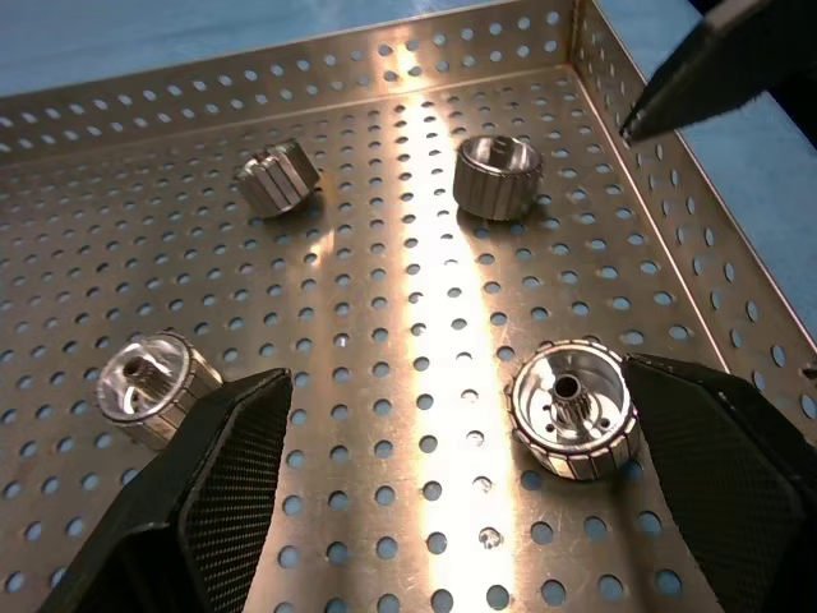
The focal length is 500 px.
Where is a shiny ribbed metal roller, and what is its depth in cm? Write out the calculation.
Location: (498, 173)
Edges: (454, 172), (538, 183)
Span in the image = sqrt((538 - 454)^2 + (183 - 172)^2) = 85 px
True span: about 3.4 cm
Depth = focal length * true span / span in the image = 500 * 3.4 / 85 = 20.0 cm
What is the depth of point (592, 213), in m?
0.21
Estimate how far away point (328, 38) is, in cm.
26.0
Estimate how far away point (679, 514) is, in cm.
8.3
